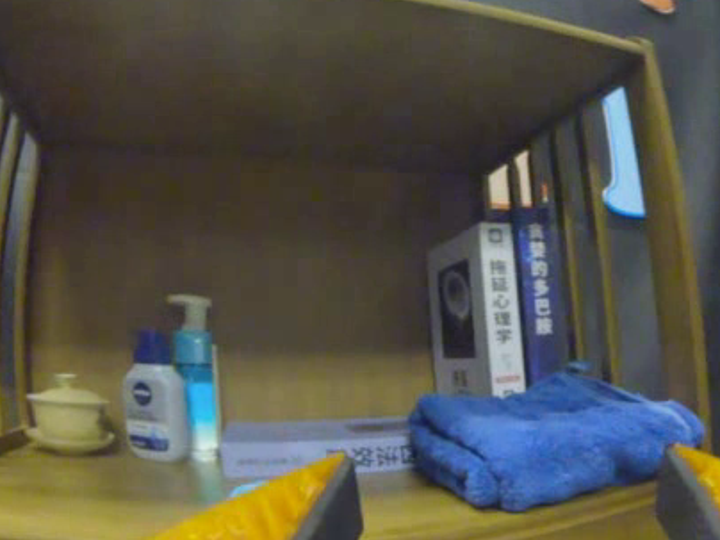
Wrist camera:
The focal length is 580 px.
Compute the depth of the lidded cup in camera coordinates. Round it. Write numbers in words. Nineteen inches
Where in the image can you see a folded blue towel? (546, 437)
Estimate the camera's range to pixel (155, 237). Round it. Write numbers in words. Twenty-five inches
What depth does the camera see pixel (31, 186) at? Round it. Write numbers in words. Twenty-two inches
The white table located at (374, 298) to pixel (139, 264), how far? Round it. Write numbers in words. Can't see any white table
